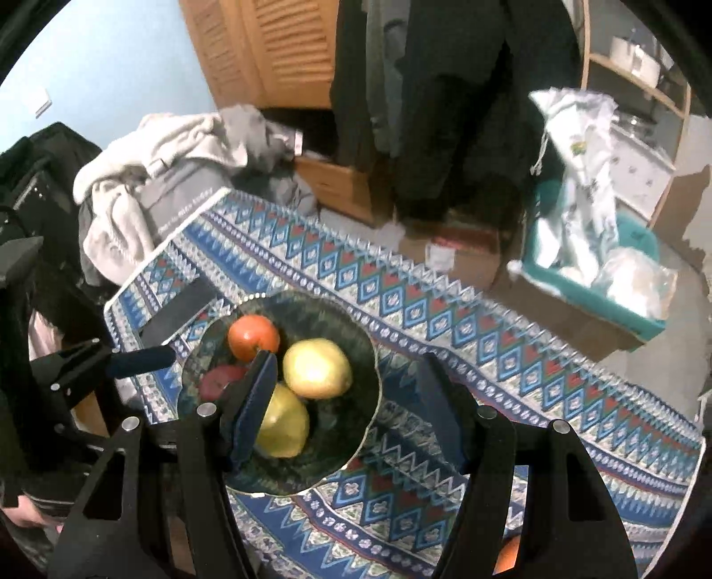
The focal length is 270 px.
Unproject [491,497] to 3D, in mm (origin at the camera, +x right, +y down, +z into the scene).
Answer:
(32, 46, 40)

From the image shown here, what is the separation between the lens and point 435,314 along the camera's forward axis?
32.2cm

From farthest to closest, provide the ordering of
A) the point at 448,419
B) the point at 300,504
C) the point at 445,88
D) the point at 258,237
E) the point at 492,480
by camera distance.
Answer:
the point at 258,237, the point at 445,88, the point at 300,504, the point at 448,419, the point at 492,480

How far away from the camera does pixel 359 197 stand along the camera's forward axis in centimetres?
83.6

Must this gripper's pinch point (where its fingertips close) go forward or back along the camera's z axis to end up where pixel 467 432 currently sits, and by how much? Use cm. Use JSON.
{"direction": "back", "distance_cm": 6.5}

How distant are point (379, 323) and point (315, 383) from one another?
0.394 ft

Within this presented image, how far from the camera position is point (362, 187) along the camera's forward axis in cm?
79.4

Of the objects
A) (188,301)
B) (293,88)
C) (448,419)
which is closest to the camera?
(448,419)

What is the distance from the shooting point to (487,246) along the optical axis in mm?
641

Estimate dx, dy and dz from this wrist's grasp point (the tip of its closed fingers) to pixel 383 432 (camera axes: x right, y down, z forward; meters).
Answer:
(0.037, 0.105, 0.112)

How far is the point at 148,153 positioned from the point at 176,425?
1.997 ft

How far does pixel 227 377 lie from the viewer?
0.893 feet

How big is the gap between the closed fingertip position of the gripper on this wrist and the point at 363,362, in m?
0.149

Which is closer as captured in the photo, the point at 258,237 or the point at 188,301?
the point at 188,301

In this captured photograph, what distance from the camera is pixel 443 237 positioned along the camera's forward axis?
2.372ft

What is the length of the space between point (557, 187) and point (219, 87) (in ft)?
3.871

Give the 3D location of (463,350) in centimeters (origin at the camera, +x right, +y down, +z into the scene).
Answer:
(12.8, 6.7, 27.1)

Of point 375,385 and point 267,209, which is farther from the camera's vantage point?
point 267,209

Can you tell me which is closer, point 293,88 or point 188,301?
point 188,301

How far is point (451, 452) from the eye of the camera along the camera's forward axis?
6.7 centimetres

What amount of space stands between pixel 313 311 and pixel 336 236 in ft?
0.389

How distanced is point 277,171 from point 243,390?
91.5 centimetres

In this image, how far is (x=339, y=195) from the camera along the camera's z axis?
0.894 m

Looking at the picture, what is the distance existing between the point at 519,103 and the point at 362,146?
35.4 cm

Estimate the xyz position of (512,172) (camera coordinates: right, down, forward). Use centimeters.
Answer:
(32.1, -22.1, 41.8)

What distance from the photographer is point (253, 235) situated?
1.515ft

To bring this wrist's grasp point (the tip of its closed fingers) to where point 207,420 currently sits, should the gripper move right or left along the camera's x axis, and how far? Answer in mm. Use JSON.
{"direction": "left", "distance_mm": 44}
